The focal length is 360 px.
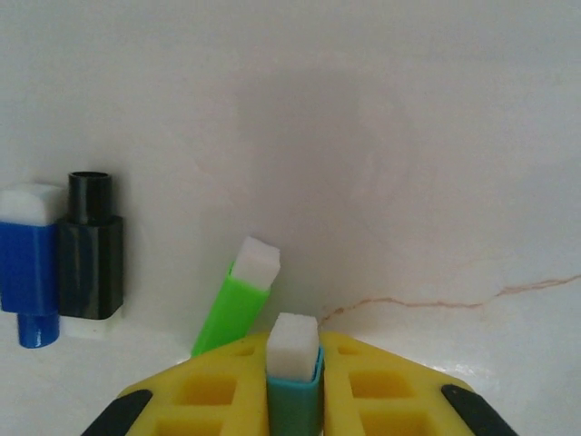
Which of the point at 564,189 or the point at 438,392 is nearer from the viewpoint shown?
the point at 438,392

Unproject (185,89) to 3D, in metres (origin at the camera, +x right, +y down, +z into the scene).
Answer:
(-0.024, -0.030, 0.082)

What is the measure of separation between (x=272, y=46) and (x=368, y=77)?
2.3 cm

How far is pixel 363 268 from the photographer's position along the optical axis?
3.69 inches

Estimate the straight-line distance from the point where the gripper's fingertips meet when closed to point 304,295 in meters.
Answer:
0.01

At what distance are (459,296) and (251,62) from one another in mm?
80

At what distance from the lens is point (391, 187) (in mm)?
88

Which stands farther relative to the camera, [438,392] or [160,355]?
[160,355]

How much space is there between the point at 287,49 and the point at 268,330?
7.1cm

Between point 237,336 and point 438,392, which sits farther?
point 237,336

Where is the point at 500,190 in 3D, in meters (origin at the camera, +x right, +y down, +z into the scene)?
(0.052, -0.007, 0.088)

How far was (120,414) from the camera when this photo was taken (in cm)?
5.6

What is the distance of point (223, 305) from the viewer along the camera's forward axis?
0.09 m

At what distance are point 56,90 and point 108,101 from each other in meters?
0.01

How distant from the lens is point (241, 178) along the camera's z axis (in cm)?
8.8

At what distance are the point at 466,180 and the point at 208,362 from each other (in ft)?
0.24

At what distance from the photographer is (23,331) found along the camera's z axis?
8.8 cm

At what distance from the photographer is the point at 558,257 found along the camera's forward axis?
9.2cm

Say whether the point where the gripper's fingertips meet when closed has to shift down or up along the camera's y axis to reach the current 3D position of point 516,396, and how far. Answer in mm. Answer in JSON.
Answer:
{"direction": "down", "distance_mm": 18}

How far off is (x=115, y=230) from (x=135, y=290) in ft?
0.06

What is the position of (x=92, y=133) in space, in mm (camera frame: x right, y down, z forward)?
(-48, -20, 85)

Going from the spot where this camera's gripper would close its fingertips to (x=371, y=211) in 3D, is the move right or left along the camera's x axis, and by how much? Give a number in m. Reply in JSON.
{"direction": "right", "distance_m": 0.019}

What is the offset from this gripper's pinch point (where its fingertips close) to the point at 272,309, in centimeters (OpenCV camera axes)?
(-0.7, -1.0, 0.3)

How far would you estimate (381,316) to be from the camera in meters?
0.10

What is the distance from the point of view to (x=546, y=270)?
93mm
